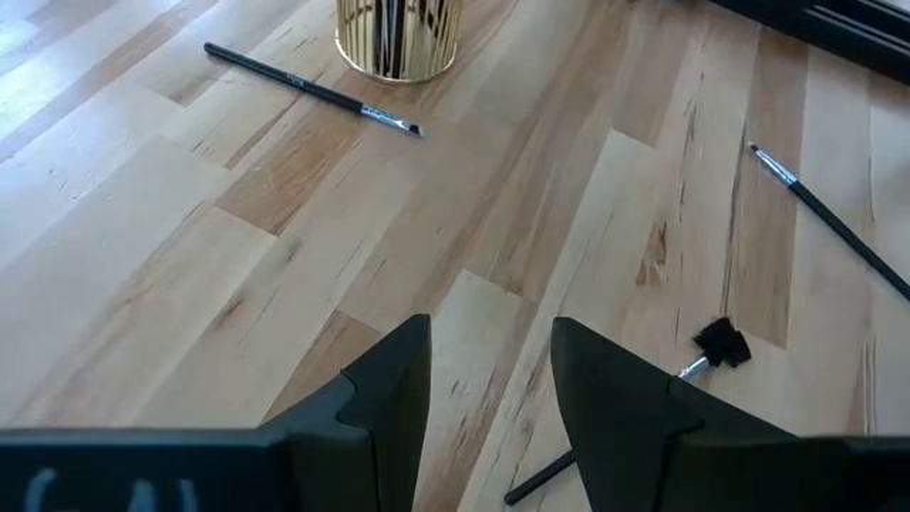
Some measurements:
(1) Is the TCP nearer the dark-handled brush @ <718, 340> or the thin brush @ <346, 101>?
Solution: dark-handled brush
